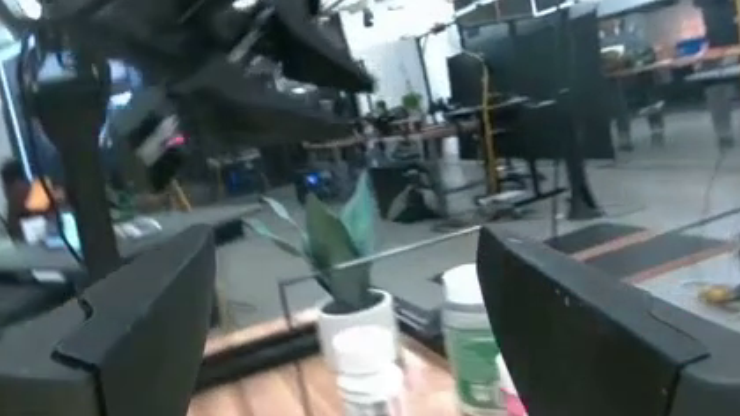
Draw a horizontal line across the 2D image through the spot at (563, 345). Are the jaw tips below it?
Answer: No.
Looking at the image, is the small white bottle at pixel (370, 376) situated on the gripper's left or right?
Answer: I'm going with right.
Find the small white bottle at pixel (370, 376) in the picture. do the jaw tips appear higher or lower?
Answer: The jaw tips are higher in the picture.
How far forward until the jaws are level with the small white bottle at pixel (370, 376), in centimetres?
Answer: Something like 22.9 centimetres.
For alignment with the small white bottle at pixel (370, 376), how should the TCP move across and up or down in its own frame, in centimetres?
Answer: Shift 4.0 centimetres right and 24.3 centimetres down.
